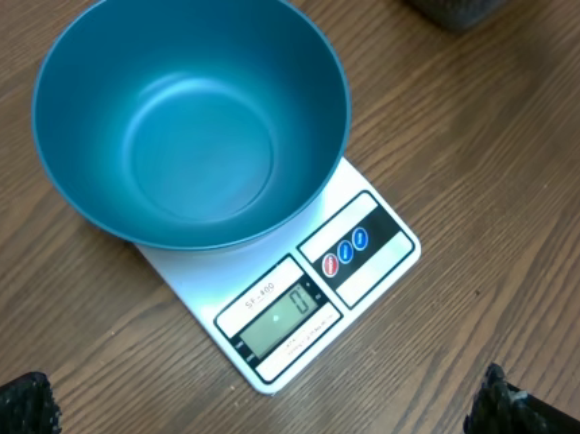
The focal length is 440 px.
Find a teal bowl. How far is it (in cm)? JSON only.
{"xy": [192, 100], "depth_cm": 30.2}
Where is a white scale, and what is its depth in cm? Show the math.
Position in the image: (275, 291)
Edges: (202, 324), (370, 184)
Span in the image = sqrt((370 - 202)^2 + (324 - 184)^2) = 219 px
True span ≈ 15.1 cm
Depth = focal length * true span / span in the image = 440 * 15.1 / 219 = 30.3 cm
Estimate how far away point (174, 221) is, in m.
0.277
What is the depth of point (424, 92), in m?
0.364
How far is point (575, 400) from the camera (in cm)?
29.8
